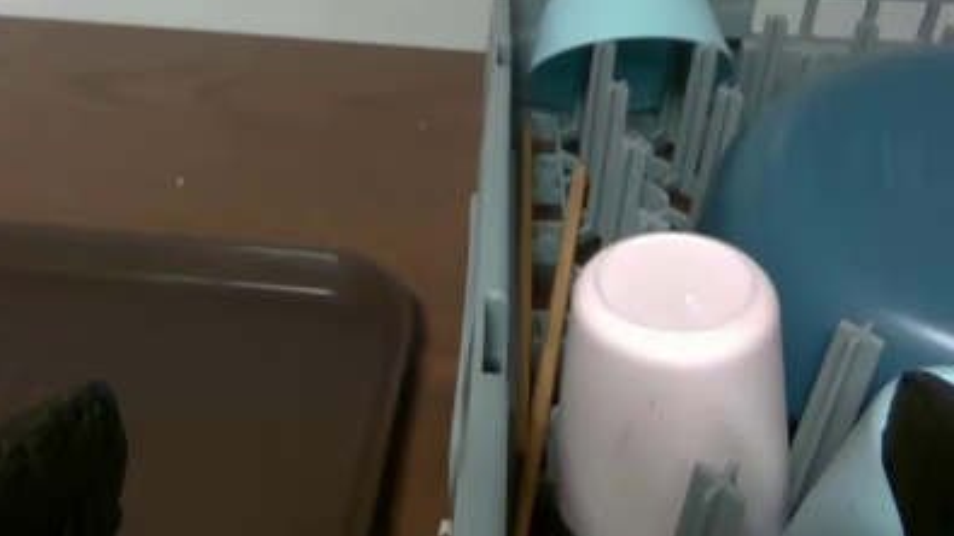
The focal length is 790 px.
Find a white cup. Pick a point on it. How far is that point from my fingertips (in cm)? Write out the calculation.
Where the fingertips would meet: pixel (483, 443), depth ≈ 9.5 cm
White cup: pixel (672, 360), depth ≈ 19.7 cm
Forward = object depth - fingertip depth = 19.7 - 9.5 = 10.2 cm
Right of the fingertips ≈ 4.7 cm
Down from the fingertips ≈ 1.7 cm
Total distance = √(forward² + right² + down²) = √(10.2² + 4.7² + 1.7²) = 11.4 cm
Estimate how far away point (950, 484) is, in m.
0.08
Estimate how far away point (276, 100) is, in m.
0.53
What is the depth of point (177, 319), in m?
0.34
